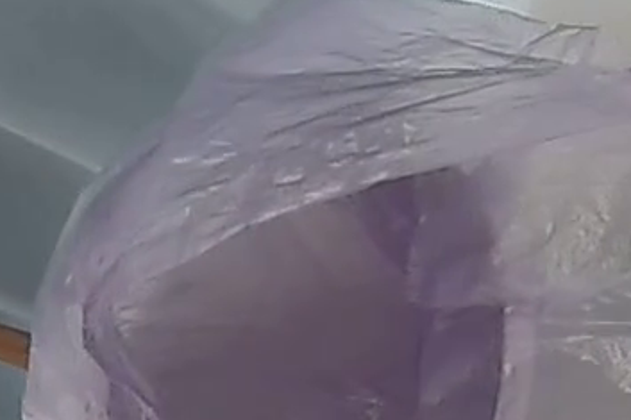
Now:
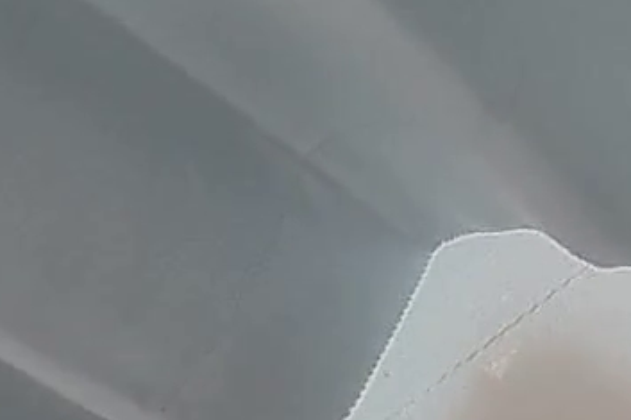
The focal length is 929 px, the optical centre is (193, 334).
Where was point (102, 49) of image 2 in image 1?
out of view
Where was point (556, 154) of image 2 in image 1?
out of view
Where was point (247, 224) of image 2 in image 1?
out of view
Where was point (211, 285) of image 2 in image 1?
out of view
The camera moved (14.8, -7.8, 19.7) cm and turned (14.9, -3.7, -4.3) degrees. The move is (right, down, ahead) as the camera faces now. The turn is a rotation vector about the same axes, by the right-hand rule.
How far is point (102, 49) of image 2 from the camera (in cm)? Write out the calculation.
Match in image 1: out of view, so can't triangulate
Estimated depth ≈ 39.4 cm
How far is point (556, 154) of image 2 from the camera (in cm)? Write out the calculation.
Match in image 1: out of view, so can't triangulate
Estimated depth ≈ 32.7 cm
